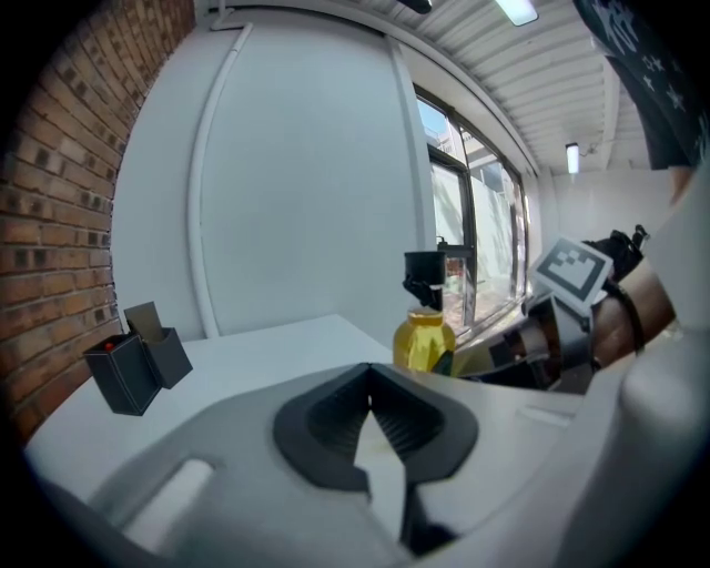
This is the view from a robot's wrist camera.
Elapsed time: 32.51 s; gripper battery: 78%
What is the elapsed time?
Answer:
The elapsed time is 32.51 s.
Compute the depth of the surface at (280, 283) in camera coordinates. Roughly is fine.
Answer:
0.51 m
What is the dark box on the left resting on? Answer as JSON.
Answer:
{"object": "dark box", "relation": "on", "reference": "white table"}
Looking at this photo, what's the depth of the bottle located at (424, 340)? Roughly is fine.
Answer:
0.12 m
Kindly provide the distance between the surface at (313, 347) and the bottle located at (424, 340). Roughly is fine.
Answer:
0.32 m
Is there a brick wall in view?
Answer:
Yes, there is a brick wall on the left.
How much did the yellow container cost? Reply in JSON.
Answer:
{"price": null, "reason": "can't tell from the photo"}
